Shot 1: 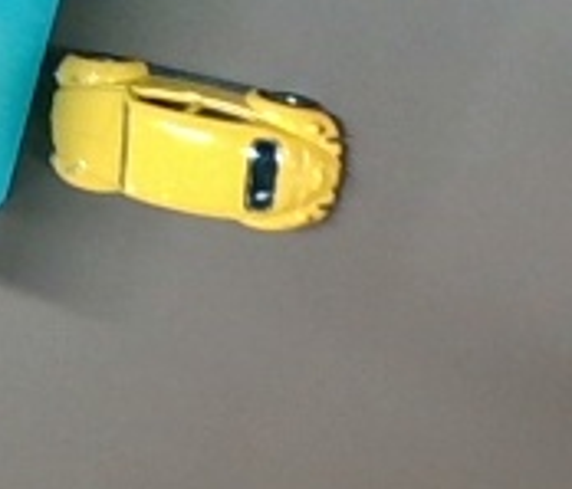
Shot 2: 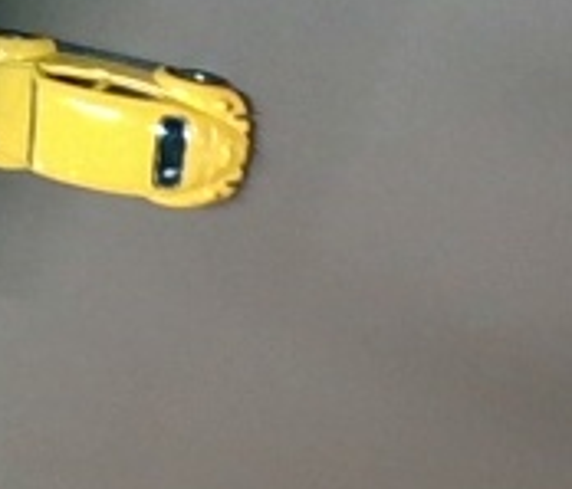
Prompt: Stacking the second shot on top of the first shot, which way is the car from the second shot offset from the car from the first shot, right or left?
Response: left

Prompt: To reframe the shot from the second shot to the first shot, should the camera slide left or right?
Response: left

